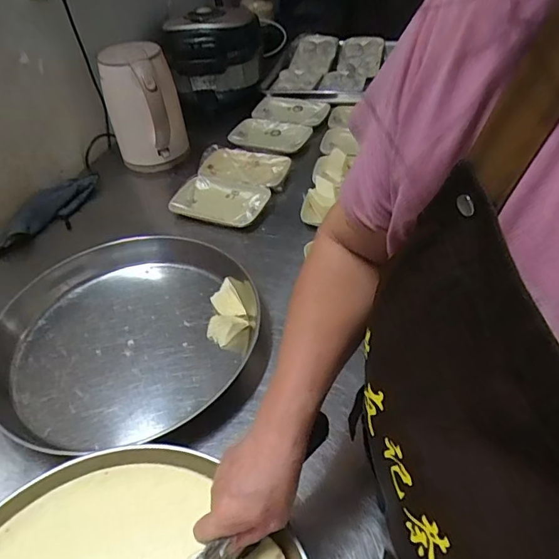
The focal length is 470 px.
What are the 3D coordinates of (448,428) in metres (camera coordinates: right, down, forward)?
(0.099, 0.088, 0.275)

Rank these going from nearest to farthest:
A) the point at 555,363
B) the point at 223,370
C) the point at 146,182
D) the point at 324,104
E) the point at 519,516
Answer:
the point at 555,363
the point at 519,516
the point at 223,370
the point at 146,182
the point at 324,104

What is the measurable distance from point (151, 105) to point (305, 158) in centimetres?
34.0

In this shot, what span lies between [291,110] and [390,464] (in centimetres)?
108.0

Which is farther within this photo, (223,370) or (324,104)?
(324,104)

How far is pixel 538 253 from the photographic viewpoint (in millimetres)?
231

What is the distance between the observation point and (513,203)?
0.233 meters

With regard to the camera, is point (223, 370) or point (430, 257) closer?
point (430, 257)

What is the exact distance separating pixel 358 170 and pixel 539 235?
0.489 ft

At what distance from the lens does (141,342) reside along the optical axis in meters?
0.712

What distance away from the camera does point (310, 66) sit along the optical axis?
1.388m

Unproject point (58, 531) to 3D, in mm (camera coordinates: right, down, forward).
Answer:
(-228, 260, 482)

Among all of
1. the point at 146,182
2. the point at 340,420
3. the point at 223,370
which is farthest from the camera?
the point at 146,182

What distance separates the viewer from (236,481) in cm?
41.5

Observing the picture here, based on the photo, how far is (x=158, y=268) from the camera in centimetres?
83.8

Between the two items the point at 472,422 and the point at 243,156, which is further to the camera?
the point at 243,156

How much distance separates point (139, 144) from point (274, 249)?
0.497 m

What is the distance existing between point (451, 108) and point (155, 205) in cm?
86.9

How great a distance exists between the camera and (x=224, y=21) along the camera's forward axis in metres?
1.167

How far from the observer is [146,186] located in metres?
1.060

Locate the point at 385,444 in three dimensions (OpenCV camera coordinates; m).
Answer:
(0.075, 0.116, 0.329)

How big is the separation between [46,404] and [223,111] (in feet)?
2.912

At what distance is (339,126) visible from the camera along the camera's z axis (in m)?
1.097
